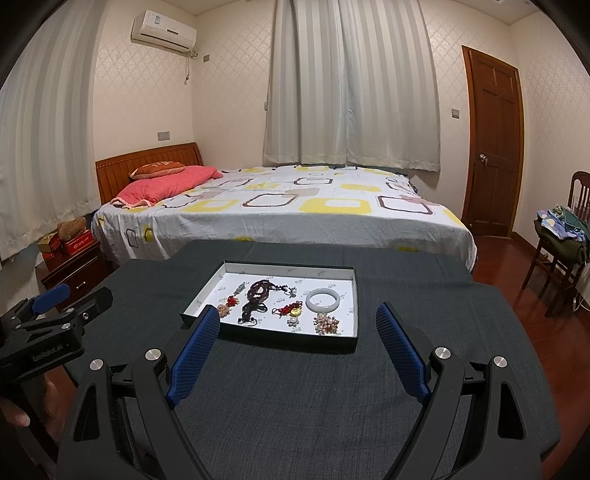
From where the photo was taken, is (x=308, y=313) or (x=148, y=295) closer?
(x=308, y=313)

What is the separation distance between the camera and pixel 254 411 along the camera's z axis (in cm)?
24.4

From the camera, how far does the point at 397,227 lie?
2.220 feet

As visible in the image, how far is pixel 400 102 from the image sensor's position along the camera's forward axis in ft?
4.990

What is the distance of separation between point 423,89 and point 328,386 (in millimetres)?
2236

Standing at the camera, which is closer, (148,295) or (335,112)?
(148,295)

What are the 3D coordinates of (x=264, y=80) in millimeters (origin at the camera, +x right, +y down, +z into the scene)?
(-323, -1634, 1757)

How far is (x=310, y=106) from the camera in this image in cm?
172.3

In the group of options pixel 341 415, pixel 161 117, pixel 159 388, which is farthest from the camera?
pixel 161 117

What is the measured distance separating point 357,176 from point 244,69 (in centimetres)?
163.7

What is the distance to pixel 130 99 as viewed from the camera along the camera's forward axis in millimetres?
1197

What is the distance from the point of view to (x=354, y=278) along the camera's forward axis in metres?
0.473

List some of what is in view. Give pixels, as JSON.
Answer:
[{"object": "shallow tray", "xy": [352, 332]}]

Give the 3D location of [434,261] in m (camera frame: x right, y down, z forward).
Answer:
(0.405, 0.043, 0.583)

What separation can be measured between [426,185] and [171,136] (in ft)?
8.397

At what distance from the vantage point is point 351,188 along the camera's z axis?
3.601ft

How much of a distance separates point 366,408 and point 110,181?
1.879 meters

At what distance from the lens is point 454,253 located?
0.646 metres
